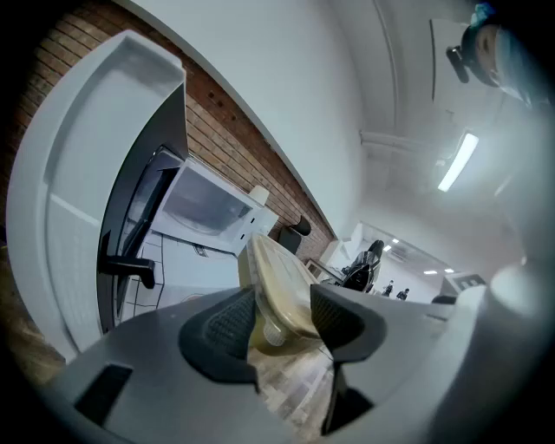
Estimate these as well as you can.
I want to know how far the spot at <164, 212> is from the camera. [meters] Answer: Estimated at 0.352 meters.
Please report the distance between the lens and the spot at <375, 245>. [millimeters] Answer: The depth is 1721 millimeters.
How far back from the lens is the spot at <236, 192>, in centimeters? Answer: I'd say 42.8 centimeters.
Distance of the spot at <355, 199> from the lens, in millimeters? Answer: Estimated at 2615 millimeters.
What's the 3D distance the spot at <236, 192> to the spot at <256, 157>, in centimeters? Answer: About 59.7 centimeters apart.
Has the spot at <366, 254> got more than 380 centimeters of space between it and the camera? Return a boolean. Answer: False
